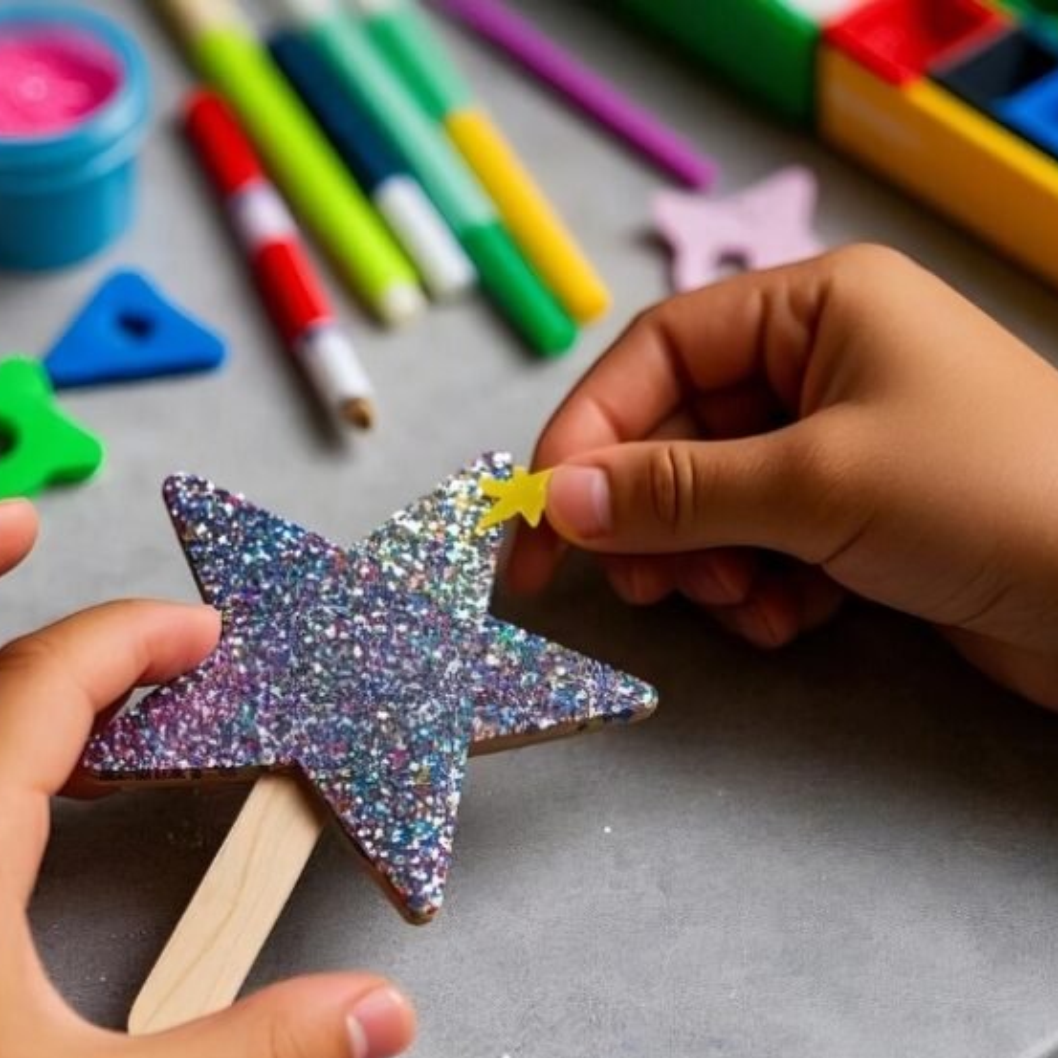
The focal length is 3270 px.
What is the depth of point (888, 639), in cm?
67.0
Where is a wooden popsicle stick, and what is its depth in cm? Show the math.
Pixel: (232, 907)
Edges: (146, 1035), (305, 787)
Size in pixels = sqrt((305 - 146)^2 + (1035 - 787)^2) = 295 px
Physical size: about 5.5 cm
Depth = focal length * physical size / size in pixels = 3270 * 5.5 / 295 = 61.0 cm
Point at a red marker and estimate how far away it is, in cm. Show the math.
Pixel: (280, 259)
Edges: (198, 90), (362, 423)
Size in pixels = sqrt((362 - 198)^2 + (423 - 90)^2) = 371 px
Physical size: about 8.4 cm
Depth = focal length * physical size / size in pixels = 3270 * 8.4 / 371 = 74.0 cm
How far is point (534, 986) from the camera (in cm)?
61.9
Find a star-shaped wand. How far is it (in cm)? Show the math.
Pixel: (341, 710)
Edges: (129, 1024), (509, 460)
Size in pixels = sqrt((509 - 129)^2 + (1024 - 460)^2) = 680 px
Physical size: about 12.8 cm
Depth = focal length * physical size / size in pixels = 3270 * 12.8 / 680 = 61.6 cm
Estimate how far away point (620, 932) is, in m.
0.625
